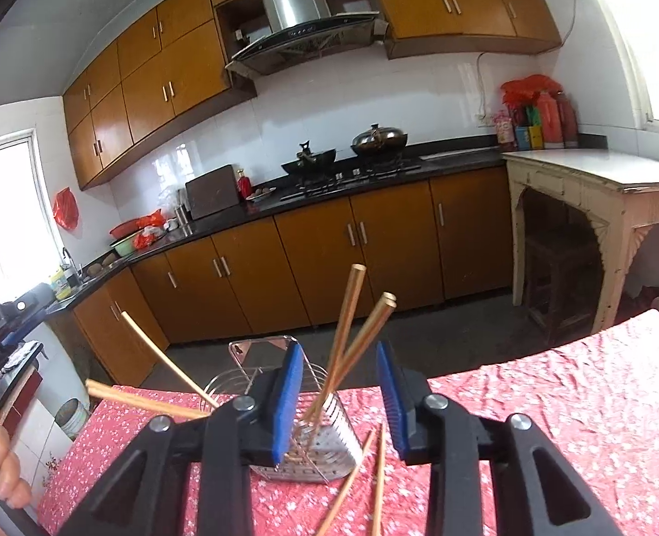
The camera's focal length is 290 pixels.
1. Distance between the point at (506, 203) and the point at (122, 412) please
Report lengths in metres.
1.626 metres
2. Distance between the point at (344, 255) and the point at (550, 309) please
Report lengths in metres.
0.995 metres
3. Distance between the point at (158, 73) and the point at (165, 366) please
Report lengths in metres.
1.920 metres
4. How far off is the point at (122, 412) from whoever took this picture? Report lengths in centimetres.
42.6 centimetres
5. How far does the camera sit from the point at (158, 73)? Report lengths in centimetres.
122.7 centimetres
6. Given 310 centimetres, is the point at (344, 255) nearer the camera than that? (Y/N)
Y
